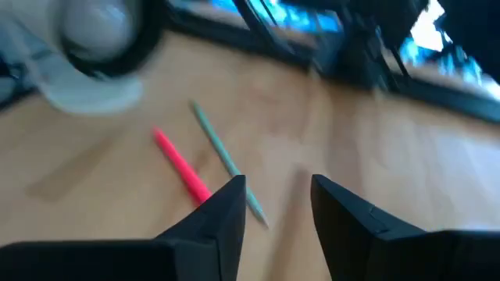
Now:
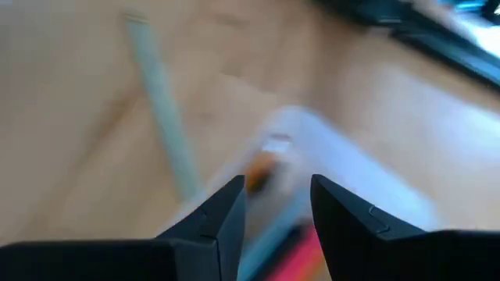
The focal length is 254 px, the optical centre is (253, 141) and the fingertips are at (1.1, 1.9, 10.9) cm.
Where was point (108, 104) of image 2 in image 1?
[192, 158]
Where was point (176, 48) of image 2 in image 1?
[229, 122]
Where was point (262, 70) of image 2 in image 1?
[293, 128]
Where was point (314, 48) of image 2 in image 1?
[330, 112]
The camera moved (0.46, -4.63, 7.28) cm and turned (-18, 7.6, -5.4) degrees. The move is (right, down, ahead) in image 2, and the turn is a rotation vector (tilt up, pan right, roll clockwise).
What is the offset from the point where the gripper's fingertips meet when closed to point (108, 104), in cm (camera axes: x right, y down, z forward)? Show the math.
Same point in image 1: (192, 158)
Lens distortion: small
Corrected for the turn = (192, 158) rotated by (18, -7.6, 5.4) degrees = (155, 68)
Shift in x = 155 - 108 = 47 px
Pixels from centre = 155 - 253 = -98 px
Depth = (focal length * move right - pixels from centre * move ahead) / shift = (254 * 0.46 - (-98) * 7.28) / 47 = (116.84 - (-713.44)) / 47 = 830.28 / 47 = 17.7 cm
Right of the camera = (x - centre x) * depth / focal length = (108 - 253) * 17.7 / 254 = -10.1 cm
Down from the camera = (y - centre y) * depth / focal length = (104 - 141) * 17.7 / 254 = -2.6 cm
From the fingertips = (right, down, depth) - fingertips = (-10.1, -2.6, 17.7) - (1.1, 1.9, 10.9) = (-11.2, -4.5, 6.8) cm
Between the fingers? no
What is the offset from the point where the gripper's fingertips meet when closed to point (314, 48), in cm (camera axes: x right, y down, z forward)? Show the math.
Same point in image 1: (330, 112)
Lens distortion: small
Corrected for the turn = (330, 112) rotated by (18, -7.6, 5.4) degrees = (306, 34)
Shift in y = 34 - 48 = -14 px
Pixels from centre = 34 - 141 = -107 px
Depth = (focal length * move down - pixels from centre * move ahead) / shift = (254 * (-4.63) - (-107) * 7.28) / (-14) = (-1176.02 - (-778.96)) / (-14) = -397.06 / (-14) = 28.4 cm
Right of the camera = (x - centre x) * depth / focal length = (314 - 253) * 28.4 / 254 = 6.8 cm
Down from the camera = (y - centre y) * depth / focal length = (48 - 141) * 28.4 / 254 = -10.4 cm
From the fingertips = (right, down, depth) - fingertips = (6.8, -10.4, 28.4) - (1.1, 1.9, 10.9) = (5.7, -12.3, 17.5) cm
Between the fingers? no
